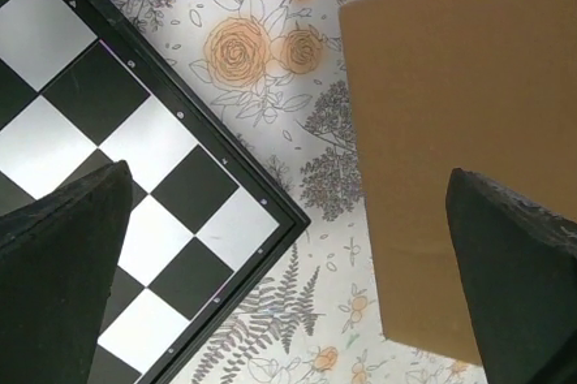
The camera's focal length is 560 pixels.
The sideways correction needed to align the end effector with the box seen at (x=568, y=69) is one hundred four millimetres right.
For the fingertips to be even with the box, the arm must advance sixty-five millimetres.
